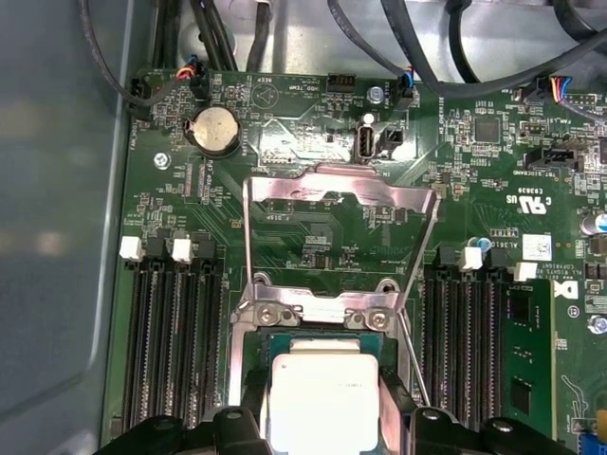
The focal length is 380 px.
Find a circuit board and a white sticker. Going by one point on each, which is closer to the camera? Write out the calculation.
Circuit board: at (529, 346), depth ≈ 14.0 cm
White sticker: at (536, 245), depth ≈ 16.6 cm
Compare the depths: 14.0 < 16.6
Closer: circuit board
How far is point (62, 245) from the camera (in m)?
0.129
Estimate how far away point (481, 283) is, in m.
0.158
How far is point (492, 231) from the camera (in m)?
0.167
